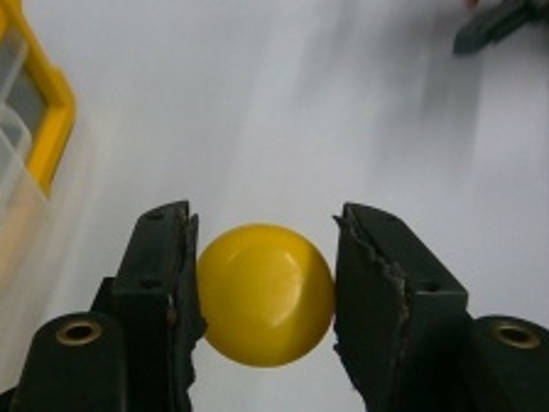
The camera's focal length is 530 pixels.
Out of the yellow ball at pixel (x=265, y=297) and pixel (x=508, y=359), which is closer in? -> The nearer to the camera, of the yellow ball at pixel (x=265, y=297) and pixel (x=508, y=359), is pixel (x=508, y=359).
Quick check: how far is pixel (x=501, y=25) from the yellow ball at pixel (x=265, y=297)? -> The segment joining pixel (x=501, y=25) and the yellow ball at pixel (x=265, y=297) has a length of 28.7 cm.
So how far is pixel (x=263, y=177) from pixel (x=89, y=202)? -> The 3D distance between pixel (x=263, y=177) and pixel (x=89, y=202) comes to 12.7 cm.
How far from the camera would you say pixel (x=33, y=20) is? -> Looking through the camera, pixel (x=33, y=20) is about 45.5 cm away.
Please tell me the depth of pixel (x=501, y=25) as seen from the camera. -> Pixel (x=501, y=25) is at a depth of 31.9 cm.
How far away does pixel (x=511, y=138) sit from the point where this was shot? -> Pixel (x=511, y=138) appears at a camera distance of 40.3 cm.
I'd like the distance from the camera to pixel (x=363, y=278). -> The distance from the camera to pixel (x=363, y=278) comes out to 8.5 cm.
